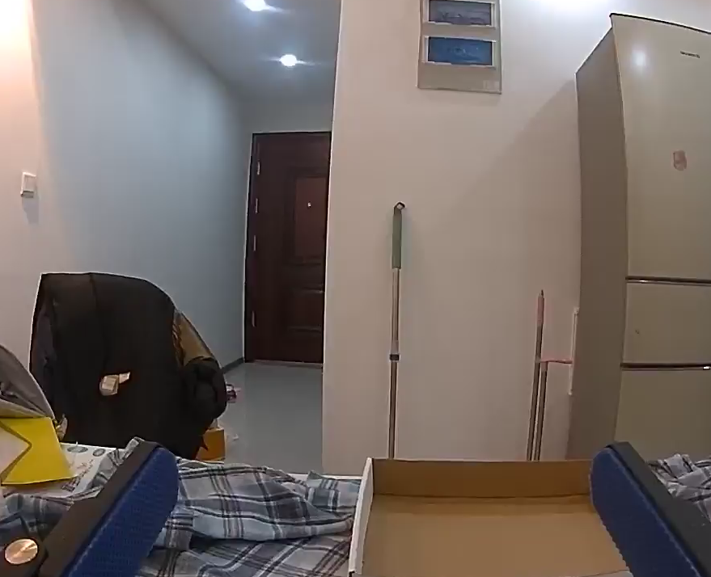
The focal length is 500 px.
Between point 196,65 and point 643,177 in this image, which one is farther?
point 196,65

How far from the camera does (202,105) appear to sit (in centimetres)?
346.7

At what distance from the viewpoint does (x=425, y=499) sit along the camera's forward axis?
0.44 metres

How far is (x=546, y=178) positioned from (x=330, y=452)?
132.8cm

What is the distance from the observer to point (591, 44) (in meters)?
1.68

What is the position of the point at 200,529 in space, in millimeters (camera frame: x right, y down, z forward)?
(-126, 190, 348)

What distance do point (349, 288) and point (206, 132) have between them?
2393 millimetres

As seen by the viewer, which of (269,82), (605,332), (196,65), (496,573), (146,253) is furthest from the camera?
(269,82)

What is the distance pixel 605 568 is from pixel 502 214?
156.3 centimetres

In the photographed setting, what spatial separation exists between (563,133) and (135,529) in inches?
76.28

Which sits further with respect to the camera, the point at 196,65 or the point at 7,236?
the point at 196,65

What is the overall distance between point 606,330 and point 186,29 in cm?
301.5

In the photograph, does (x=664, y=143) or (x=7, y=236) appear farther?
(x=7, y=236)

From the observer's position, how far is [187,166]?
330.8cm

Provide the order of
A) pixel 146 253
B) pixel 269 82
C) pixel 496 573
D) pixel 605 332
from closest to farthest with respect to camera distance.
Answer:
pixel 496 573, pixel 605 332, pixel 146 253, pixel 269 82

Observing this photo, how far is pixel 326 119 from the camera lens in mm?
4460

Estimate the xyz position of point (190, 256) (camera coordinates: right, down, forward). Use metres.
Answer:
(-1.191, -0.233, 3.449)

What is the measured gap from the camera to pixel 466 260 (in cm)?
177.0

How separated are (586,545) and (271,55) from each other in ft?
11.99

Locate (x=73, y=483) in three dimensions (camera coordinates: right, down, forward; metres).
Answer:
(-0.268, 0.180, 0.387)

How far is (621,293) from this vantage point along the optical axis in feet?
4.21

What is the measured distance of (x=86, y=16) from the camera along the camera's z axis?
6.261ft

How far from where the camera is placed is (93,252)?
89.46 inches
